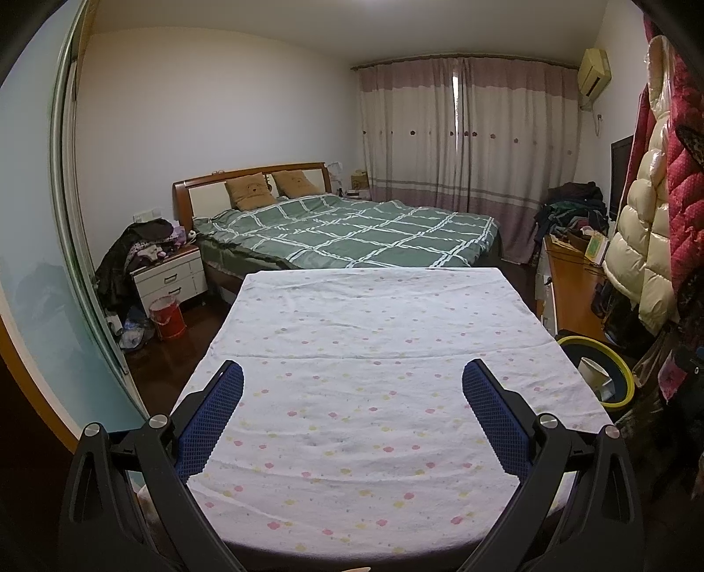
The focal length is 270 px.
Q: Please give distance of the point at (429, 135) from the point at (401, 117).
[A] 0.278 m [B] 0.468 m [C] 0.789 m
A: [B]
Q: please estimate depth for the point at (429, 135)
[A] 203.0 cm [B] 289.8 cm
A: [B]
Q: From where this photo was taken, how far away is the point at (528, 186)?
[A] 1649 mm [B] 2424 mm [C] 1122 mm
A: [B]
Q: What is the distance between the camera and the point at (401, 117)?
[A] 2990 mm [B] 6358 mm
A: [A]
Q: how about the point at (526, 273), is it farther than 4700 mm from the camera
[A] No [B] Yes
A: [A]
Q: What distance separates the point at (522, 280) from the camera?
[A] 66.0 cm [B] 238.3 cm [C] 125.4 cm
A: [B]
